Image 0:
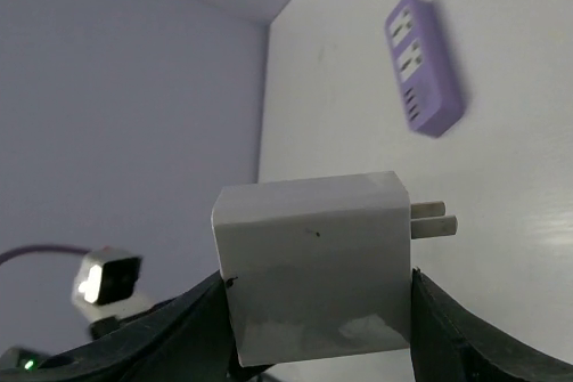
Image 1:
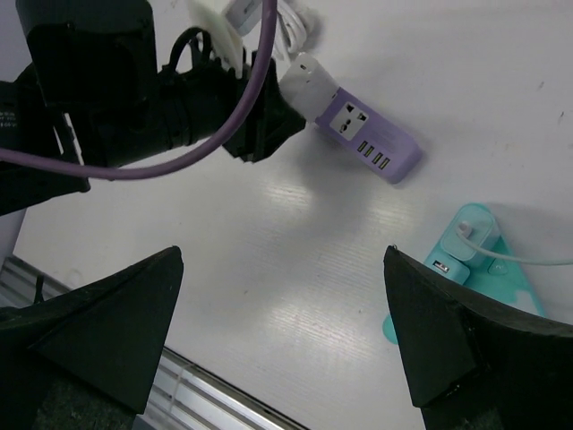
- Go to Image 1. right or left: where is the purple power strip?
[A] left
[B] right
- [B]
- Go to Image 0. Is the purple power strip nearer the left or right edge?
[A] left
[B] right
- [B]
